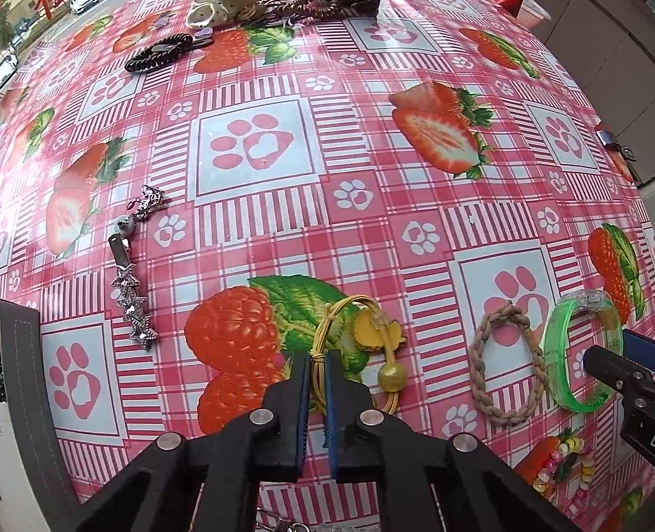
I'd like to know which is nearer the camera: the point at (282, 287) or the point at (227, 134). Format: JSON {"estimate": "point at (282, 287)"}
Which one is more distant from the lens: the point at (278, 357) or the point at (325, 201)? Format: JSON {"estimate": "point at (325, 201)"}
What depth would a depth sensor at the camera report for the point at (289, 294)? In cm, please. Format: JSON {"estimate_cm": 13.7}
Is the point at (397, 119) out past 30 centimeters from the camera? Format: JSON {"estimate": false}
